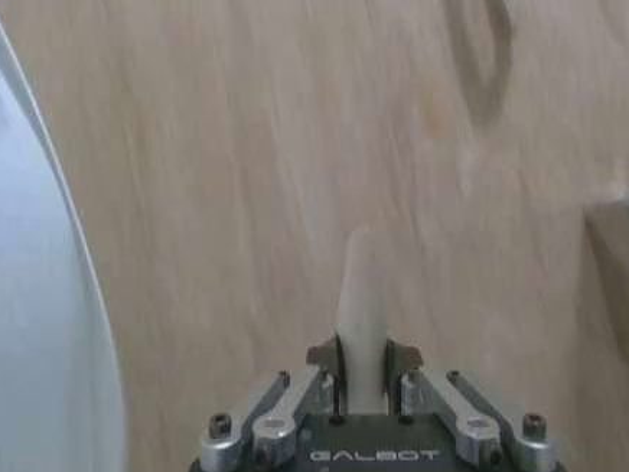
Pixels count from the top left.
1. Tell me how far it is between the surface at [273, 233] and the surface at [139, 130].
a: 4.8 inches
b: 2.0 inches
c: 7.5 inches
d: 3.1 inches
c
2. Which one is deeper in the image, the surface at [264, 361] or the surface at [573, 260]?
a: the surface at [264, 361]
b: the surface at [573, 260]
a
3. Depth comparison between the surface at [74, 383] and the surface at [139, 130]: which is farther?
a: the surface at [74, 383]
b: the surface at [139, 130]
b
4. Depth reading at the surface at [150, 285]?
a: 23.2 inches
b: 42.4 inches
a
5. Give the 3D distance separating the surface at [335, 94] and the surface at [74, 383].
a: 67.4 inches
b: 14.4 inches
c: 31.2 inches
b
